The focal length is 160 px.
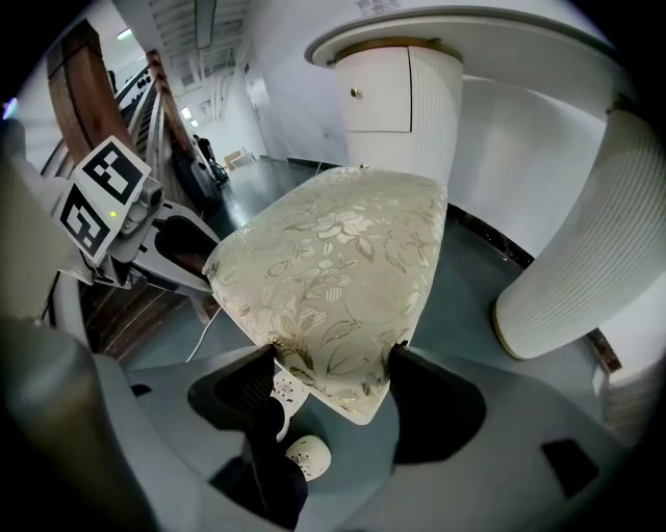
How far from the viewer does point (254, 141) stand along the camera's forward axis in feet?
9.71

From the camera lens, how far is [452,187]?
64.5 cm

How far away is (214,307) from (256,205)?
1.05 meters

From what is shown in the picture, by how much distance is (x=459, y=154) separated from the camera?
514 millimetres

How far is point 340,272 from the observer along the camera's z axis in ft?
0.36

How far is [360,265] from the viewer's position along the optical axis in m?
0.11

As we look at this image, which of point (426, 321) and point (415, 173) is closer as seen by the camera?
point (415, 173)

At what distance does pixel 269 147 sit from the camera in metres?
2.44

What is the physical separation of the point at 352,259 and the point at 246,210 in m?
1.51

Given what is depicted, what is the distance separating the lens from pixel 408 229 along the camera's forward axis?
124mm

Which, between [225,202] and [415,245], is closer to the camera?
[415,245]

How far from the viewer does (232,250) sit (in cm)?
16.3

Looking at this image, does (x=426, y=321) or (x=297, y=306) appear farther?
(x=426, y=321)

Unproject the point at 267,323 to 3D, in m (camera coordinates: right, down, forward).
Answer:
(-0.046, 0.040, 0.106)

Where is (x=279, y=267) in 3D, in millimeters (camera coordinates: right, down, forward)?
(-41, -1, 119)

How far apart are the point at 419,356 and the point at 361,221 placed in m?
0.11

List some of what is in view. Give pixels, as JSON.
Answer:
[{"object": "ribbed white pedestal", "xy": [583, 240]}]

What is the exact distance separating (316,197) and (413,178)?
129 millimetres
